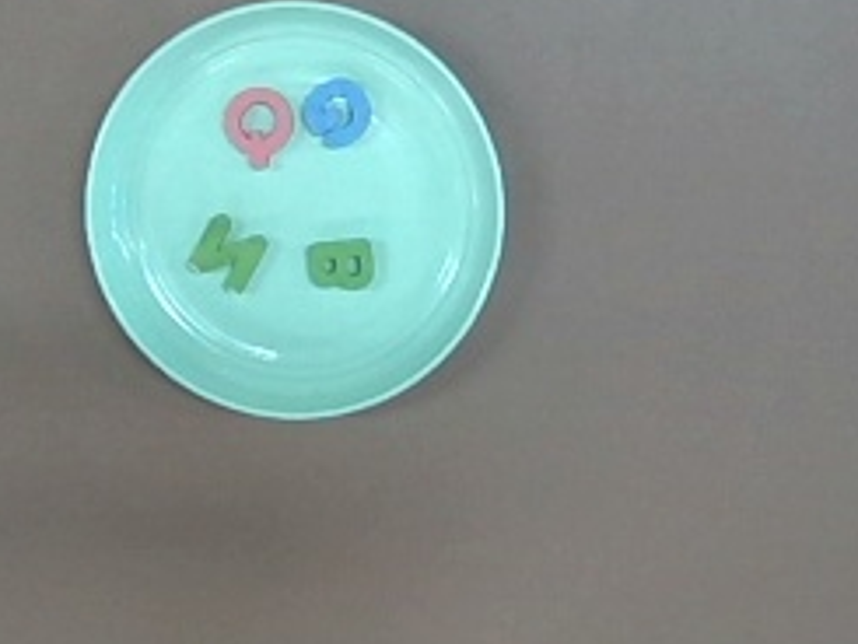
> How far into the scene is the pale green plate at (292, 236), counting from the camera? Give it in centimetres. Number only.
66
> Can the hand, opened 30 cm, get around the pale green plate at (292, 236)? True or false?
True.
